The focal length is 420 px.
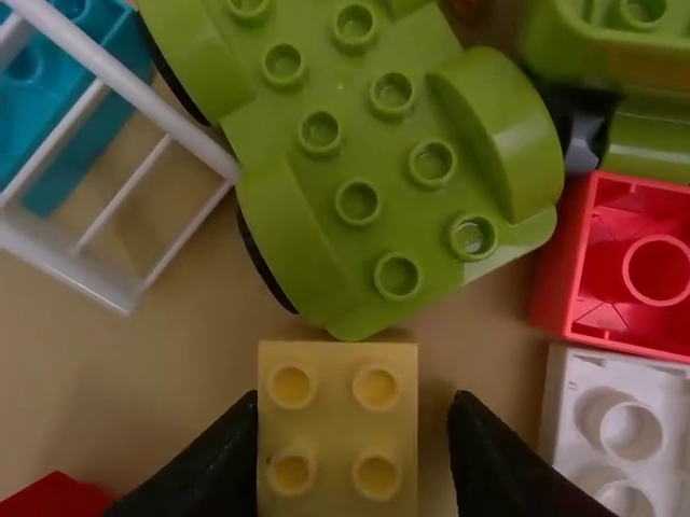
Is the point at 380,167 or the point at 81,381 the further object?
the point at 81,381

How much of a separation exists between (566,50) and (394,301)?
0.053 m

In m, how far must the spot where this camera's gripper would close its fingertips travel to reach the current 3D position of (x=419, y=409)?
0.018

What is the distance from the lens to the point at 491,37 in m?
0.108

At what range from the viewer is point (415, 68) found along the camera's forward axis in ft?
0.289

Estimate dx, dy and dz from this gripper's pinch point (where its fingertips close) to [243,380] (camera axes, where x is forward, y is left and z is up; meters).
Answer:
(0.011, 0.029, 0.005)

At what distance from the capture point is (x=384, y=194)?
0.086 m

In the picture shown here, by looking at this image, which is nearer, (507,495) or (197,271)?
(507,495)

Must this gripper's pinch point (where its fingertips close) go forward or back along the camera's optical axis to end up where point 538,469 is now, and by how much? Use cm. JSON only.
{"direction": "back", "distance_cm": 3.4}

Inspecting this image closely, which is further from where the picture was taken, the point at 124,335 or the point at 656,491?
the point at 124,335

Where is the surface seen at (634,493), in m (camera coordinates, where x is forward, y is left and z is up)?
(0.087, -0.058, -0.048)

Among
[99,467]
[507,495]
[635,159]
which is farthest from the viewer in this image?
[99,467]

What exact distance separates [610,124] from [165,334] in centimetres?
11.5

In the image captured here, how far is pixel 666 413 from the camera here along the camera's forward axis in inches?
3.49

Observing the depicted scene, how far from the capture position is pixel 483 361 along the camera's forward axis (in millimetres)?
101

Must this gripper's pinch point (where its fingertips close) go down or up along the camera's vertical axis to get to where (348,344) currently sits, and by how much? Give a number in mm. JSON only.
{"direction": "up", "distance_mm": 17}

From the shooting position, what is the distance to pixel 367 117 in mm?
88

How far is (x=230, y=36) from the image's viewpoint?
8.9cm

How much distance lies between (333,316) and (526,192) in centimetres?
4.5

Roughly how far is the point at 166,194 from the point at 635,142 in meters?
0.111

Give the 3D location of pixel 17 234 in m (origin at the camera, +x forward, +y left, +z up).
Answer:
(0.088, 0.071, 0.006)

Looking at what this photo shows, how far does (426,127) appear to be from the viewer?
87mm

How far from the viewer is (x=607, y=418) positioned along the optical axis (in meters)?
0.089

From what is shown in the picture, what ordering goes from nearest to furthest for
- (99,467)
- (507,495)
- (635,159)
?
1. (507,495)
2. (635,159)
3. (99,467)

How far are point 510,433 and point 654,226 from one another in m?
0.060

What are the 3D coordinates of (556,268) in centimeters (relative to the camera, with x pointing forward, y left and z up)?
(9.2, -4.4, -0.1)

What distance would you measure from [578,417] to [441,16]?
0.090 metres
